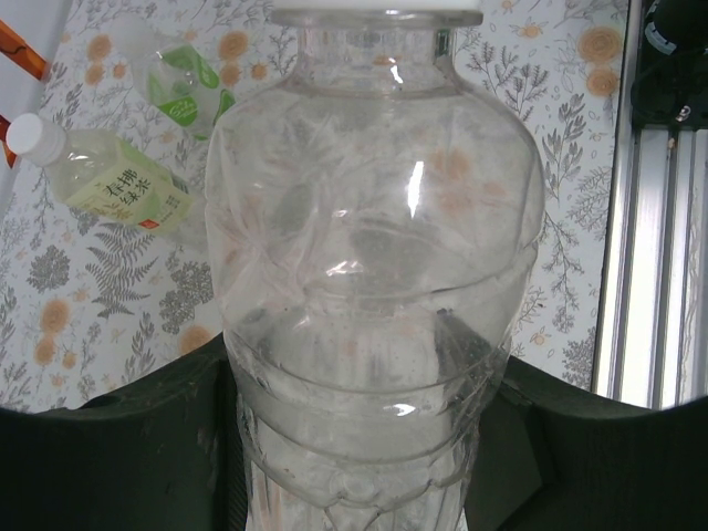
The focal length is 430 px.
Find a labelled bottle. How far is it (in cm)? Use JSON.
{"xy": [116, 188], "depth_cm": 33.1}
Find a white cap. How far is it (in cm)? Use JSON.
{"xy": [24, 133], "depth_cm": 27.7}
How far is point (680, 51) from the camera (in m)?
0.388
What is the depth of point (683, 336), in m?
0.357
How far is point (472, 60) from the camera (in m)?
0.447
